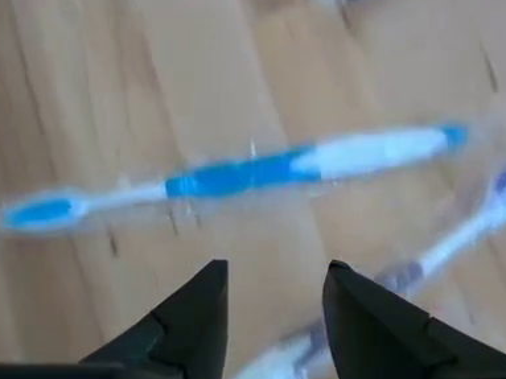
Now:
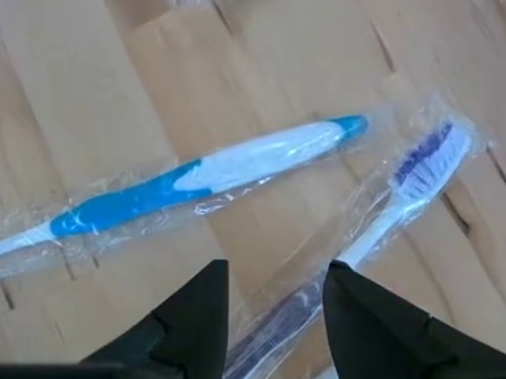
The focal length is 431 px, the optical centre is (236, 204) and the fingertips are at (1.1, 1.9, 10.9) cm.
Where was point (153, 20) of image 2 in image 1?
[280, 12]
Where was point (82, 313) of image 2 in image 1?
[181, 269]
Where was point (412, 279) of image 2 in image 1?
[490, 287]
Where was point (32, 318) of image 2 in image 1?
[133, 267]
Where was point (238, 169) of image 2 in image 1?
[347, 160]
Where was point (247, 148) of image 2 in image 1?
[358, 143]
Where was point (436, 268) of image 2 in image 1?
out of view
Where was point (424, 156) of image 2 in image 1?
out of view
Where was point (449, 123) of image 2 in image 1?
out of view
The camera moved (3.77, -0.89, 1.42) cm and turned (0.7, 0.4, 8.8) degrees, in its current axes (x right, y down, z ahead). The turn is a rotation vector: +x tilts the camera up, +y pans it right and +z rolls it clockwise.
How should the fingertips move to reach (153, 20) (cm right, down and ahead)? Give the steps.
Same point in image 1: (280, 12)
Lens distortion: small
With the camera's turn undone = (280, 12) rotated by (-0.7, -0.4, -8.8) degrees = (247, 14)
Disparity in x = 247 - 153 = 94 px
Pixels from centre = 247 - 236 = 11 px
Depth = (focal length · move right - pixels from centre · move ahead) / disparity = (431 · 3.77 - 11 · 1.42) / 94 = (1624.87 - 15.62) / 94 = 1609.25 / 94 = 17.1 cm
Right of the camera = (x - centre x) · depth / focal length = (153 - 236) · 17.1 / 431 = -3.3 cm
Down from the camera = (y - centre y) · depth / focal length = (20 - 204) · 17.1 / 431 = -7.3 cm
Offset = (right, down, depth) - fingertips = (-3.3, -7.3, 17.1) - (1.1, 1.9, 10.9) = (-4.4, -9.2, 6.2) cm
Between the fingers? no
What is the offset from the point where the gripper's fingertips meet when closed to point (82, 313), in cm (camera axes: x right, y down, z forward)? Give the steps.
Same point in image 1: (181, 269)
Lens distortion: small
With the camera's turn undone = (181, 269) rotated by (-0.7, -0.4, -8.8) degrees = (189, 282)
Disparity in x = 189 - 82 = 107 px
Pixels from centre = 189 - 236 = -47 px
Depth = (focal length · move right - pixels from centre · move ahead) / disparity = (431 · 3.77 - (-47) · 1.42) / 107 = (1624.87 - (-66.74)) / 107 = 1691.61 / 107 = 15.8 cm
Right of the camera = (x - centre x) · depth / focal length = (82 - 236) · 15.8 / 431 = -5.6 cm
Down from the camera = (y - centre y) · depth / focal length = (313 - 204) · 15.8 / 431 = 4.0 cm
Offset = (right, down, depth) - fingertips = (-5.6, 4.0, 15.8) - (1.1, 1.9, 10.9) = (-6.7, 2.1, 4.9) cm
Between the fingers? no
